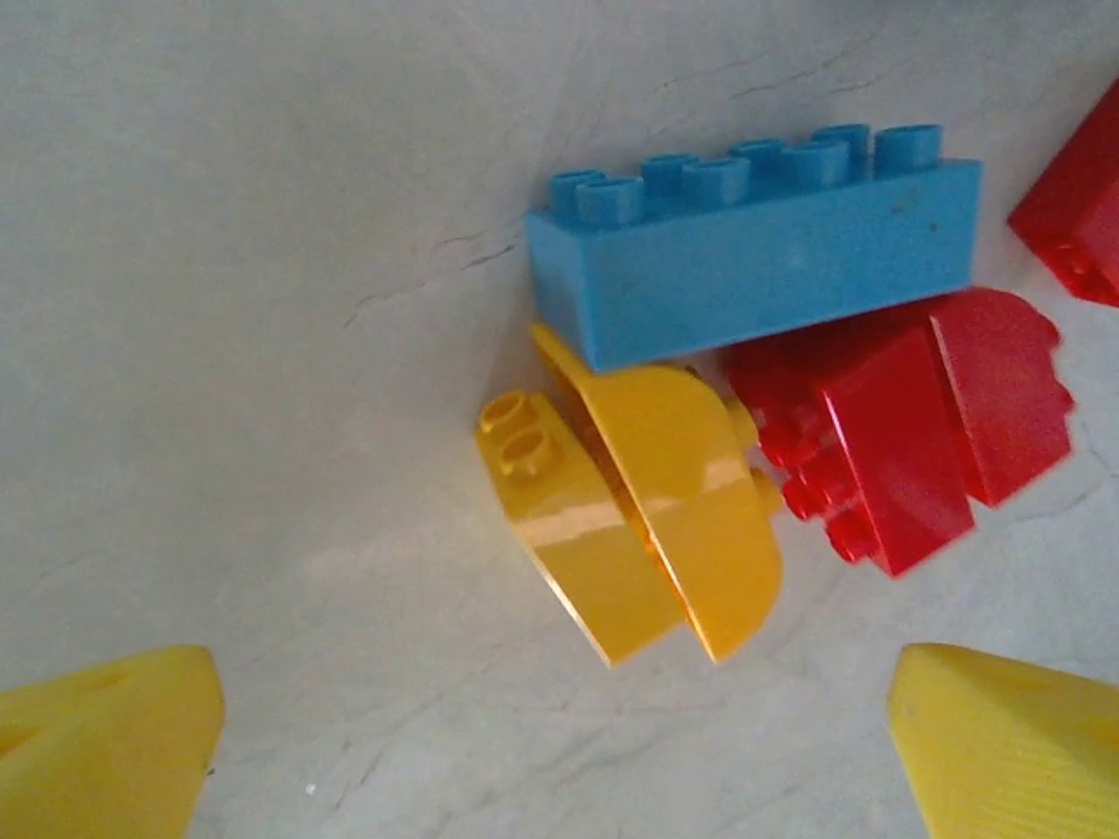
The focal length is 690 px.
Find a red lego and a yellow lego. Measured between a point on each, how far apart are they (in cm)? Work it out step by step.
Red lego: pixel (901, 429), depth ≈ 11.5 cm
Yellow lego: pixel (647, 507), depth ≈ 10.7 cm
Gap across the image ≈ 4.6 cm
Depth gap = 11.5 - 10.7 = 0.8 cm
Distance = √(gap across the image² + depth gap²) = √(4.6² + 0.8²) = 4.7 cm
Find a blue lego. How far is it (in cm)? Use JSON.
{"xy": [770, 254], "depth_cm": 9.5}
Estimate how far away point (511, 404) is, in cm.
12.4
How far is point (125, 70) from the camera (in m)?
0.094
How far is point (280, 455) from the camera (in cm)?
12.1
